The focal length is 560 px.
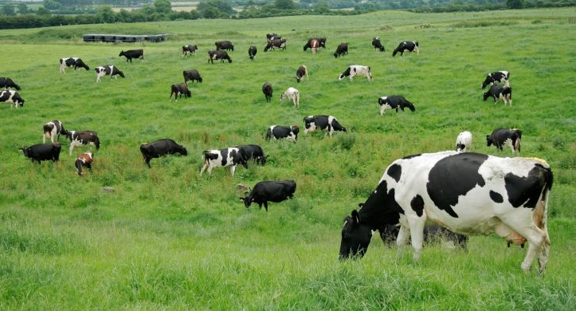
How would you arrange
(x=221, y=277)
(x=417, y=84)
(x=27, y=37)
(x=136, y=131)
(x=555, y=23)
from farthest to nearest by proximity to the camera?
(x=27, y=37) → (x=555, y=23) → (x=417, y=84) → (x=136, y=131) → (x=221, y=277)

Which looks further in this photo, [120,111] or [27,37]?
[27,37]

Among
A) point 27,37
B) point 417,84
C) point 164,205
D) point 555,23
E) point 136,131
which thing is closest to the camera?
point 164,205

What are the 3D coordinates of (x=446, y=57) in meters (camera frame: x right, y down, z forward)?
(10.86, -6.69, 38.18)

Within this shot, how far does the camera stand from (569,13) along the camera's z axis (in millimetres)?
73492

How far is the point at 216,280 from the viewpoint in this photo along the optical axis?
764 cm

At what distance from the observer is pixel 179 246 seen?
40.7ft

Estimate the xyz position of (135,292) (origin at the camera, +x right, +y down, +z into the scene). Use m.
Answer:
(-2.01, 1.81, 7.35)

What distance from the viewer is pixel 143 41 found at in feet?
217

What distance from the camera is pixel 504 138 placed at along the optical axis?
2226 cm

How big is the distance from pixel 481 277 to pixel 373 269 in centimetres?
162

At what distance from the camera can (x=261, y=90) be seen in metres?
34.5

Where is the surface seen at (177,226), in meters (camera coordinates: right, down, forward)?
(-3.28, 2.09, 16.48)

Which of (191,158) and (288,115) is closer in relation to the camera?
(191,158)

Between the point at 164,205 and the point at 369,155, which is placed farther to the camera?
the point at 369,155

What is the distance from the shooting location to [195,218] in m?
17.3

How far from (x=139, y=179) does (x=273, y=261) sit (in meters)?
13.4

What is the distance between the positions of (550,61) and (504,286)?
31471 mm

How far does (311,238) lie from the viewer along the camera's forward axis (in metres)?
14.9

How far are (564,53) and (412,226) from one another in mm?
31501

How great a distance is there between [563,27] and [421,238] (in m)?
42.2

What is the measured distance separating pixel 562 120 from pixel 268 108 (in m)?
14.7

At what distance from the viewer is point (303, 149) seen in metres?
23.8
